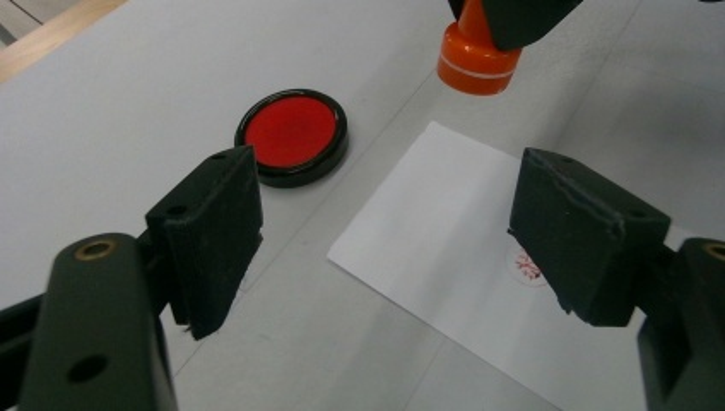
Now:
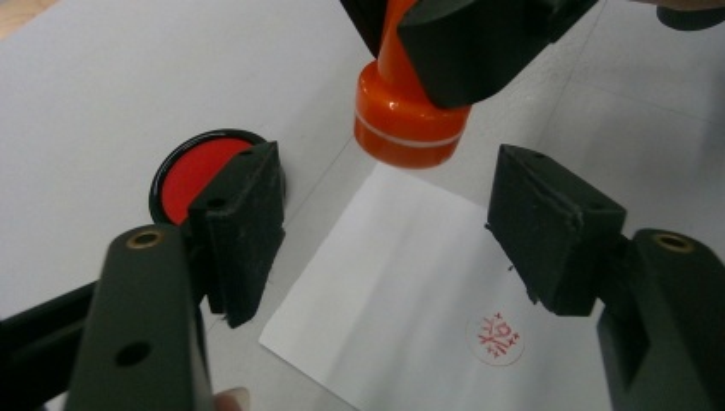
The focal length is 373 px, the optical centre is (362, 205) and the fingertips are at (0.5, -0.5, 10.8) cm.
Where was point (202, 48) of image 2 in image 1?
[279, 24]
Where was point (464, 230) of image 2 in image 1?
[494, 176]
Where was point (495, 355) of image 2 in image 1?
[530, 277]
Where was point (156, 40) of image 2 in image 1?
[237, 17]
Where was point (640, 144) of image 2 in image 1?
[669, 116]
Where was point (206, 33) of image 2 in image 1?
[281, 12]
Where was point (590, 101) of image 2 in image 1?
[625, 78]
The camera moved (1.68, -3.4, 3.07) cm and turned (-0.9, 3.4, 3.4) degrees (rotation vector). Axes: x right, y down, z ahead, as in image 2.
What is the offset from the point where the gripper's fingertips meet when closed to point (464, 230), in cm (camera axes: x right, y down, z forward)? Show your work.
In image 1: (494, 176)
Lens distortion: small
With the camera's turn undone = (494, 176) rotated by (0.9, -3.4, -3.4) degrees = (468, 164)
Shift in y = 164 - 230 = -66 px
Pixels from centre = 164 - 205 = -41 px
Depth = (focal length · move down - pixels from centre · move ahead) / shift = (373 · (-3.4) - (-41) · 3.07) / (-66) = (-1268.2 - (-125.87)) / (-66) = -1142.33 / (-66) = 17.3 cm
Right of the camera = (x - centre x) · depth / focal length = (464 - 362) · 17.3 / 373 = 4.7 cm
Down from the camera = (y - centre y) · depth / focal length = (230 - 205) · 17.3 / 373 = 1.2 cm
Offset = (right, down, depth) - fingertips = (4.7, 1.2, 17.3) - (0.5, -0.5, 10.8) = (4.2, 1.7, 6.5) cm
If I closed now, would that point be between the fingertips? no
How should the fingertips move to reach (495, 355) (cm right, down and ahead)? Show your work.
In image 1: (530, 277)
Lens distortion: small
With the camera's turn undone = (530, 277) rotated by (0.9, -3.4, -3.4) degrees = (507, 260)
Shift in y = 260 - 355 = -95 px
Pixels from centre = 260 - 205 = 55 px
Depth = (focal length · move down - pixels from centre · move ahead) / shift = (373 · (-3.4) - 55 · 3.07) / (-95) = (-1268.2 - 168.85) / (-95) = -1437.05 / (-95) = 15.1 cm
Right of the camera = (x - centre x) · depth / focal length = (495 - 362) · 15.1 / 373 = 5.4 cm
Down from the camera = (y - centre y) · depth / focal length = (355 - 205) · 15.1 / 373 = 6.1 cm
Offset = (right, down, depth) - fingertips = (5.4, 6.1, 15.1) - (0.5, -0.5, 10.8) = (4.9, 6.6, 4.3) cm
If I closed now, would that point be between the fingertips? no
